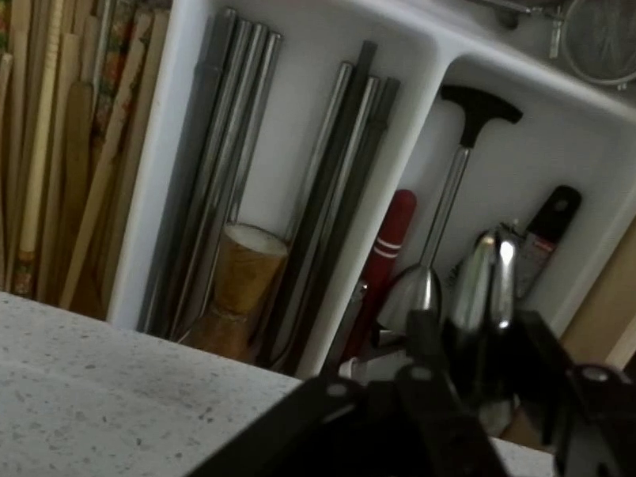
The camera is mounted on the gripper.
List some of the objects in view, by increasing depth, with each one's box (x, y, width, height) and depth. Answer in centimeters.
1. metal straw: [227, 32, 55, 190], 30.1 cm
2. metal straw: [285, 62, 69, 180], 30.8 cm
3. wooden chopstick: [59, 14, 93, 295], 30.8 cm
4. red handled utensil: [338, 190, 79, 172], 34.3 cm

